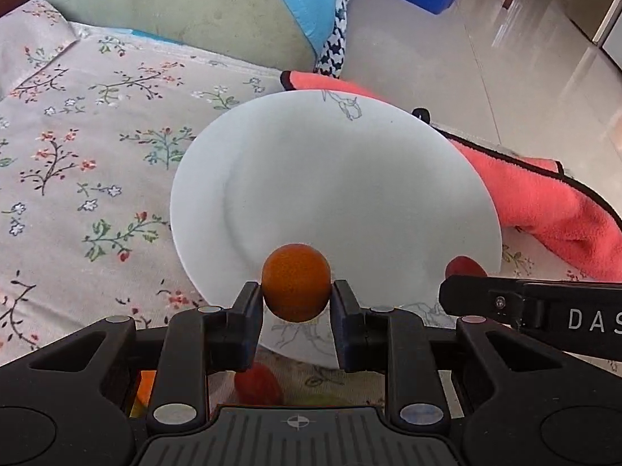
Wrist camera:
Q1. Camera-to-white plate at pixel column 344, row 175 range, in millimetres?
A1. 285 mm

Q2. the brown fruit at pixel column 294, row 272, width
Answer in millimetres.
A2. 24 mm

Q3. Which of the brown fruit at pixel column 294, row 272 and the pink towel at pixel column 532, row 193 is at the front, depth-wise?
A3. the brown fruit

